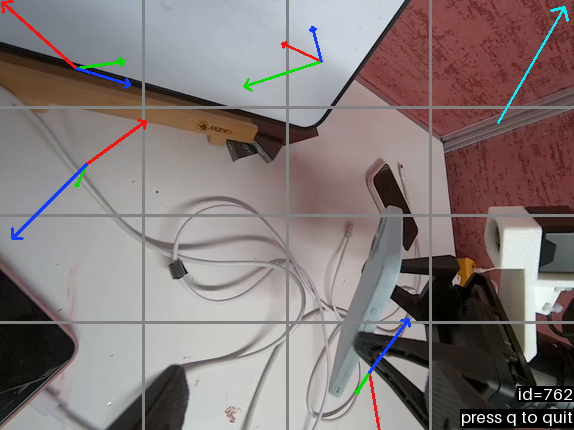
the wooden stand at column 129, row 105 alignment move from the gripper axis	left 0.140 m, up 0.045 m
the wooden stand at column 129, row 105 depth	0.239 m
